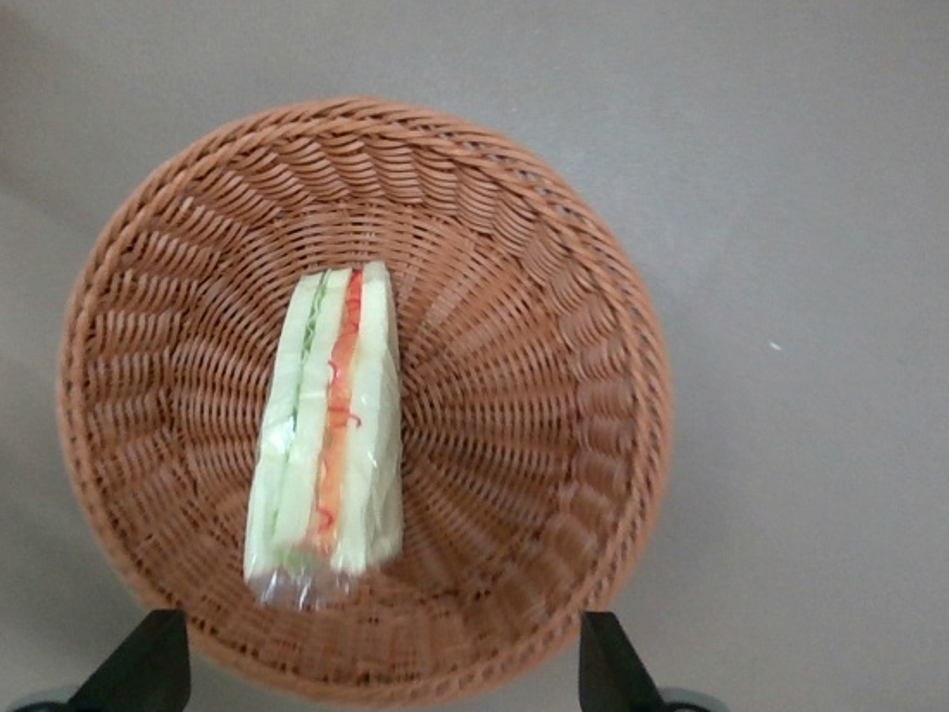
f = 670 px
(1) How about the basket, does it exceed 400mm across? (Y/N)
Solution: N
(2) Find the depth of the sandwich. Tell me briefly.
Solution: The distance between the lens and the sandwich is 267mm.
